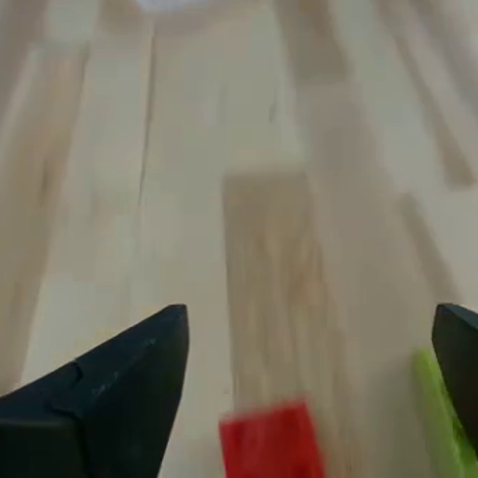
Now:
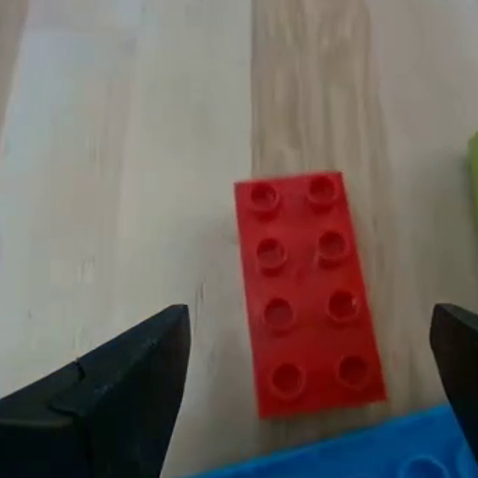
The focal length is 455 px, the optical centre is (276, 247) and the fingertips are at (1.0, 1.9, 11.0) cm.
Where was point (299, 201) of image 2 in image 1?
[272, 432]
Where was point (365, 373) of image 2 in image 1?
out of view
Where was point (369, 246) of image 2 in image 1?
[337, 458]
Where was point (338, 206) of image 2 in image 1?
[304, 430]
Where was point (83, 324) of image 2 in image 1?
out of view
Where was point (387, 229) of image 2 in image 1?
[351, 442]
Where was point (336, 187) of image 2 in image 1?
[301, 416]
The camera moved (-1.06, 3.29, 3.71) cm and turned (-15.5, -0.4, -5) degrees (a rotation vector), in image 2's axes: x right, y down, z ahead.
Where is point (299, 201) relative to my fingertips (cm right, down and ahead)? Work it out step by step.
Match in image 1: (272, 432)
Lens distortion: small
Corrected for the turn = (272, 432) rotated by (15.5, 0.4, 5) degrees = (265, 299)
Disparity in y = 299 - 201 = 98 px
Pixels from centre = 299 - 247 = 52 px
Depth = (focal length * move down - pixels from centre * move ahead) / disparity = (455 * 3.29 - 52 * 3.71) / 98 = (1496.95 - 192.92) / 98 = 1304.03 / 98 = 13.3 cm
Right of the camera = (x - centre x) * depth / focal length = (299 - 276) * 13.3 / 455 = 0.7 cm
Down from the camera = (y - centre y) * depth / focal length = (201 - 247) * 13.3 / 455 = -1.3 cm
From the fingertips = (right, down, depth) - fingertips = (0.7, -1.3, 13.3) - (1.0, 1.9, 11.0) = (-0.3, -3.2, 2.3) cm
Between the fingers? no
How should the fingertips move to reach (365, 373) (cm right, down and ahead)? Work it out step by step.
Match in image 1: out of view, so can't triangulate
Depth by eye ≈ 11.3 cm
Right of the camera = (x - centre x) * depth / focal length = (365 - 276) * 11.3 / 455 = 2.2 cm
Down from the camera = (y - centre y) * depth / focal length = (373 - 247) * 11.3 / 455 = 3.1 cm
From the fingertips = (right, down, depth) - fingertips = (2.2, 3.1, 11.3) - (1.0, 1.9, 11.0) = (1.2, 1.2, 0.3) cm
Between the fingers? maybe
